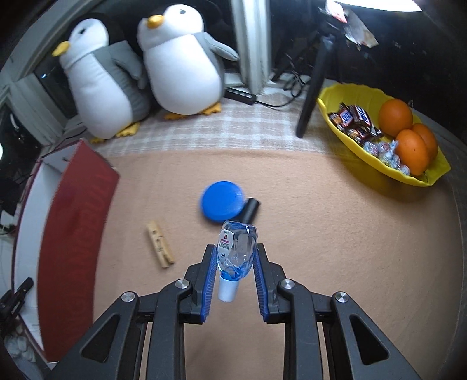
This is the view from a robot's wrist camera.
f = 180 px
Query: Someone behind the camera has a finger on the wooden clothespin. Should I tell them to slide it right or left to reach the black cylinder @ (250, 209)?
Result: right
Query: To bring the wooden clothespin to the middle of the view, should the viewport pan left or right?
Result: left
